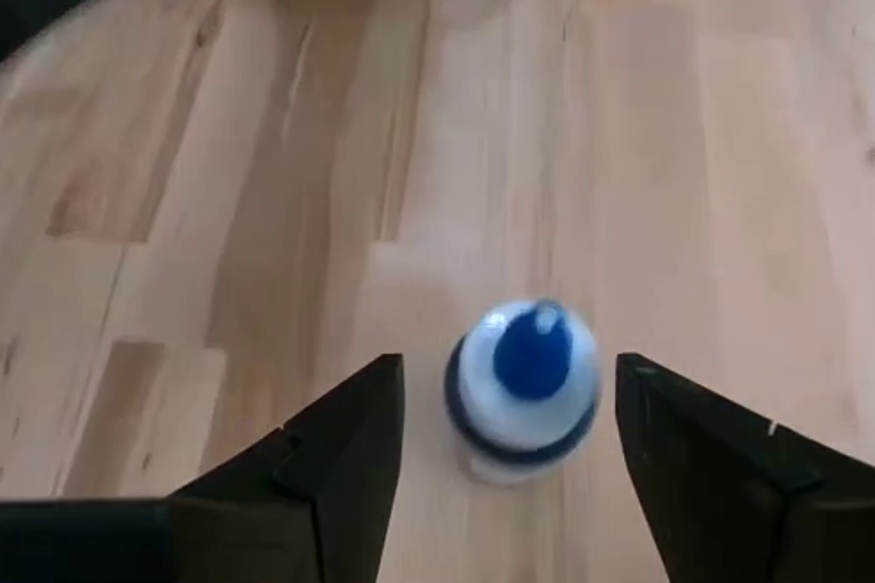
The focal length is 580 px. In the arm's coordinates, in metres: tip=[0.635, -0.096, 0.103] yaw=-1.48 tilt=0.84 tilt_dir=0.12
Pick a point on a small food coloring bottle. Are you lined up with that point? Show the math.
Small food coloring bottle: at (527, 393)
Where the gripper would land if lowered vertically: (516, 374)
Offset right in the picture ≈ 0.002 m
Offset up in the picture ≈ -0.004 m
Picture right, in the arm's axes = (cos(yaw), sin(yaw)) = (cos(-1.48), sin(-1.48)) = (0.091, -0.996)
Picture up, in the arm's axes = (-sin(yaw), cos(yaw)) = (0.996, 0.091)
Move = offset right × picture right + offset up × picture up = 0.002 × (0.091, -0.996) + (-0.004) × (0.996, 0.091) = (-0.004, -0.002) m
Goal = tip + move = (0.635, -0.096) + (-0.004, -0.002) = (0.631, -0.098) m
Distance to move = √((-0.004)² + (-0.002)²) = 0.004 m
Lined up (within 0.02 m)? 0.004 < 0.02, so yes
